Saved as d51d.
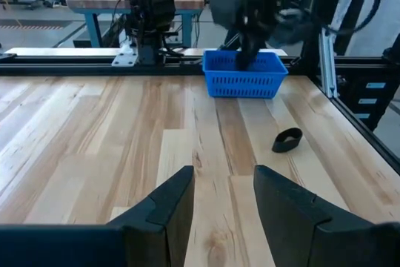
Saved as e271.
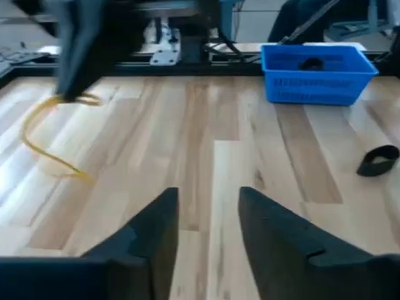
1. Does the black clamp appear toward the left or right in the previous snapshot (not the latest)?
Right
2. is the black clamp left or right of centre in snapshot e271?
Right
